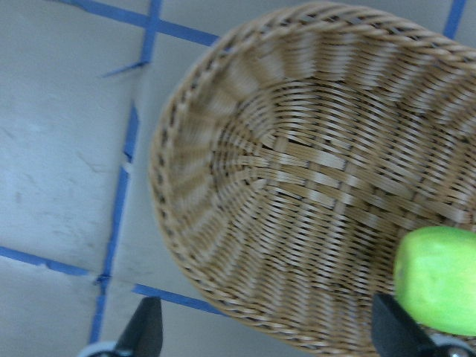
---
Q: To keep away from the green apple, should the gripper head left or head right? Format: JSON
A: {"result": "left"}
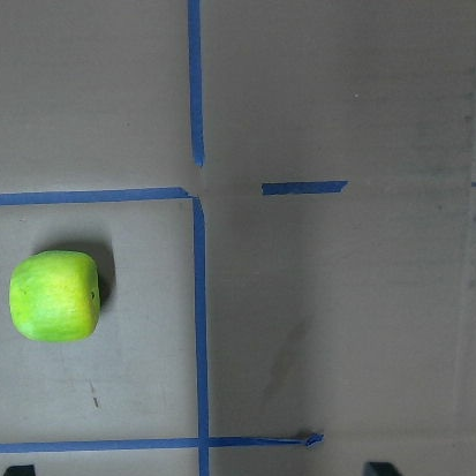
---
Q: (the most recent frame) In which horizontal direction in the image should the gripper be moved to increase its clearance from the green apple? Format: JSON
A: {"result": "right"}
